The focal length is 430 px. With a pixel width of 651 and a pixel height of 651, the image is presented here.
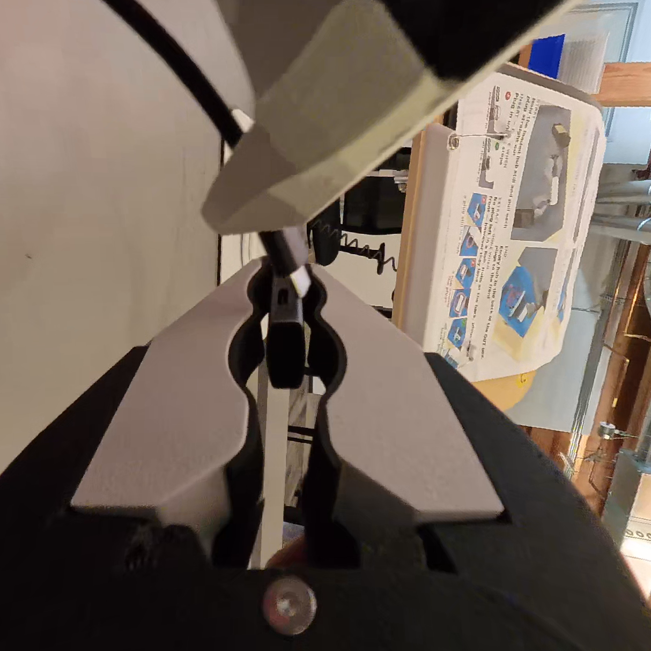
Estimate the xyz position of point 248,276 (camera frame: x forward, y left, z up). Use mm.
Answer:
(118, 23, 14)

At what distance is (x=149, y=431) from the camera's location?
73mm

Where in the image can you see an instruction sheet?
(518, 229)

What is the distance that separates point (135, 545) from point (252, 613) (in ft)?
0.07

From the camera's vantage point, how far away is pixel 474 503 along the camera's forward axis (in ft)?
0.22

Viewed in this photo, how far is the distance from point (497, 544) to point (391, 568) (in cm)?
1.6

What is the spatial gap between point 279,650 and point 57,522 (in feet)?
0.12

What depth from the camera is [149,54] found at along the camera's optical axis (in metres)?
0.23

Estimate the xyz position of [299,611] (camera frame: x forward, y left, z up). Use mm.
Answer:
(53, 4, -34)

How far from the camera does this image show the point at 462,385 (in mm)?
89

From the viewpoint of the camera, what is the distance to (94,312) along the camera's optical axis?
20.8cm

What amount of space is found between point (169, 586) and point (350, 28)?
0.07 metres

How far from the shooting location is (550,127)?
0.43 metres

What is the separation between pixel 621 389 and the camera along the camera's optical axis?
13.667 ft

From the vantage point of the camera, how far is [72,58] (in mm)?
172
